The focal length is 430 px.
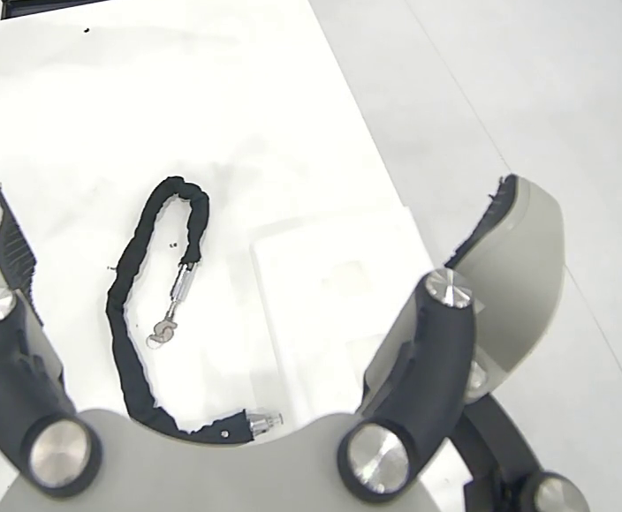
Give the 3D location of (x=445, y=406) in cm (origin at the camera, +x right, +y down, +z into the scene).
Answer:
(2.0, 2.3, 7.5)

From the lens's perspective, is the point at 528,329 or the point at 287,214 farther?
the point at 287,214

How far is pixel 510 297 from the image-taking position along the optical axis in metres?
0.088

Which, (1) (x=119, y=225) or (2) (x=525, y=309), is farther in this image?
(1) (x=119, y=225)

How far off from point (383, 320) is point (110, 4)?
0.652 metres

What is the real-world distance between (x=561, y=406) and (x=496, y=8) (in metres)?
1.380

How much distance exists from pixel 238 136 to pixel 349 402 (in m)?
0.362

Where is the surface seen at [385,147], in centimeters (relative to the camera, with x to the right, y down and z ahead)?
(22.9, -33.4, 133.7)

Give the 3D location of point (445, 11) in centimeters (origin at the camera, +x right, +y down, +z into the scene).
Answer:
(52.6, -92.7, 155.2)

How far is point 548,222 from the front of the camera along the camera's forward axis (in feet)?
0.307

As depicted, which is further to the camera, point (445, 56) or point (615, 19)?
point (615, 19)

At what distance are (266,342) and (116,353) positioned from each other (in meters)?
0.171

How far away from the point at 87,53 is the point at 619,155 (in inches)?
63.81

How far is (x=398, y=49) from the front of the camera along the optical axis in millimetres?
1460

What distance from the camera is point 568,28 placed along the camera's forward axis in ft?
5.312

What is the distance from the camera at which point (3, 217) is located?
0.308ft

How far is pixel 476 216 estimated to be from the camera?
1.314 meters

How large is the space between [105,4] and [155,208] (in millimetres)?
406

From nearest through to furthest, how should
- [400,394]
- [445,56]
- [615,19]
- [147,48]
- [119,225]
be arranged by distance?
[400,394] → [119,225] → [147,48] → [445,56] → [615,19]

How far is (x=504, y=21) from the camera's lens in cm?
158.0

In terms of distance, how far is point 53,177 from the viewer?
52.3 cm

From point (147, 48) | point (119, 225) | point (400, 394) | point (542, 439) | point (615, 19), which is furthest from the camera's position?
point (615, 19)

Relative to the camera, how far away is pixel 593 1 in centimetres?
169.3
